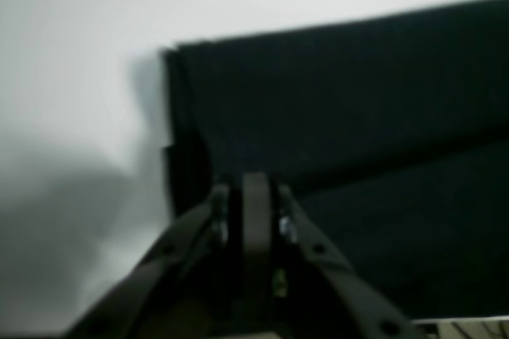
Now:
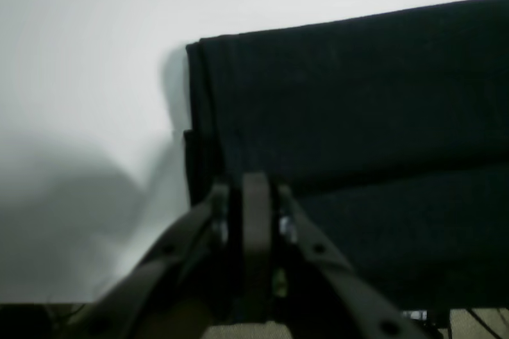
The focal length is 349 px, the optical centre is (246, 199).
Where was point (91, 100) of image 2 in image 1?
[66, 108]
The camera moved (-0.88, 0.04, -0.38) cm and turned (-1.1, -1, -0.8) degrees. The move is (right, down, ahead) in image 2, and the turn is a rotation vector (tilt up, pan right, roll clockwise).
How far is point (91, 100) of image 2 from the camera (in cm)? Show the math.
In image 1: (66, 108)
Lens distortion: small
Without the rotation = (66, 108) rotated by (1.1, 1, 0.8) degrees = (74, 99)
Shift in x = 74 - 91 = -17 px
Pixels from centre = 74 - 246 = -172 px
Depth = (focal length · move right - pixels from centre · move ahead) / shift = (349 · (-0.88) - (-172) · (-0.38)) / (-17) = (-307.12 - 65.36) / (-17) = -372.48 / (-17) = 21.9 cm
